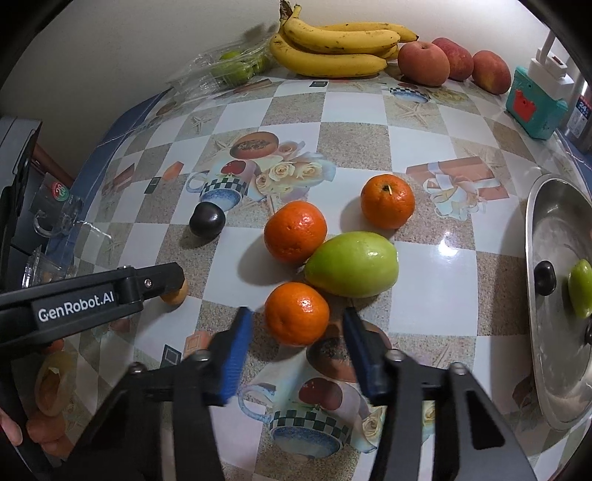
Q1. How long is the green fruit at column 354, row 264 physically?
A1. 5.1 cm

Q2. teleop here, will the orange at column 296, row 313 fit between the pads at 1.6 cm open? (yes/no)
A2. no

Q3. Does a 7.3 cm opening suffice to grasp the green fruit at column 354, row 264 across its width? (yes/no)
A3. yes

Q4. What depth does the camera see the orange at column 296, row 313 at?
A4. 11.1 cm

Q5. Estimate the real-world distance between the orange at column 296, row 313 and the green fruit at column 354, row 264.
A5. 3.8 cm

